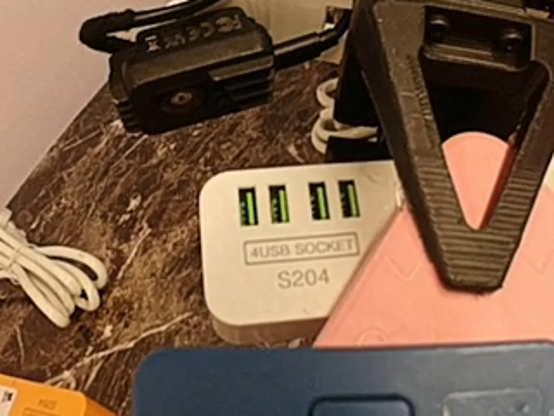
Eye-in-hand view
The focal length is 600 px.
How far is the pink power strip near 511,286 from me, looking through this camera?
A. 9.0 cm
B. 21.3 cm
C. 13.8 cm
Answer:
C
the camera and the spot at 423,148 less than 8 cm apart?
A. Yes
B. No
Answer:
B
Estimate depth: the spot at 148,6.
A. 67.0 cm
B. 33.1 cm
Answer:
A
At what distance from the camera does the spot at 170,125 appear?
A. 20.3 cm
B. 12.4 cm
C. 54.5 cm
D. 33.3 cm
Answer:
A
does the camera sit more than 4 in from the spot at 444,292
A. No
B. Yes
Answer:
B
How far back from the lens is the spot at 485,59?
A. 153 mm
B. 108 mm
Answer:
A
